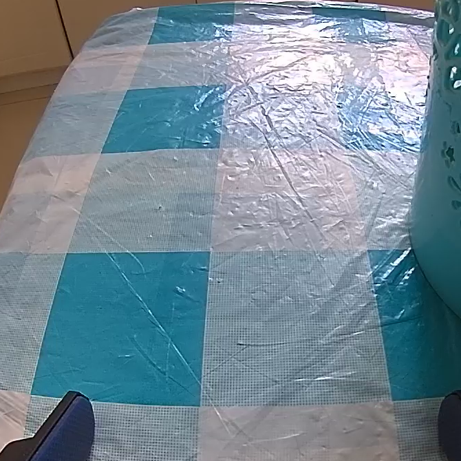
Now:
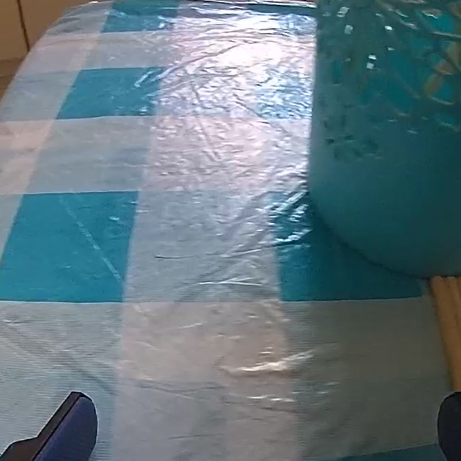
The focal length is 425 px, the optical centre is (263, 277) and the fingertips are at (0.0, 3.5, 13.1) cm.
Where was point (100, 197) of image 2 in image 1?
[162, 260]
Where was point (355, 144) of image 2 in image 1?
out of view
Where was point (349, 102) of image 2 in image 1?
out of view
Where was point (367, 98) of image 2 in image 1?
out of view
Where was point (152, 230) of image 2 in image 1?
[230, 307]
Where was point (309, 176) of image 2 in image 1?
[414, 228]
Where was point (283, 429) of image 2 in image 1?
out of view
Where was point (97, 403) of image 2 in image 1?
out of view
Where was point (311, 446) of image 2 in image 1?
out of view
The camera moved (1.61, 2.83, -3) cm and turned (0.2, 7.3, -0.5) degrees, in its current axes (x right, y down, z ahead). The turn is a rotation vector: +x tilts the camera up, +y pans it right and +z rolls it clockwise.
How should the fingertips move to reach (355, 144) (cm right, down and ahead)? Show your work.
In image 1: out of view, so can't triangulate
Depth by eye ≈ 13.1 cm
Right of the camera ≈ 3.0 cm
Down from the camera ≈ -4.3 cm
Offset = (right, down, depth) - fingertips = (3.0, -4.3, 13.1) - (0.0, 3.5, 13.1) = (3.0, -7.8, 0.0) cm
If I closed now, would that point be between the fingertips? no
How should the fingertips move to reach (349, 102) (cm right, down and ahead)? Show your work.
In image 1: out of view, so can't triangulate
Depth by eye ≈ 12.2 cm
Right of the camera ≈ 2.7 cm
Down from the camera ≈ -5.4 cm
Offset = (right, down, depth) - fingertips = (2.7, -5.4, 12.2) - (0.0, 3.5, 13.1) = (2.7, -8.9, -0.9) cm
If I closed now, would that point be between the fingertips? no
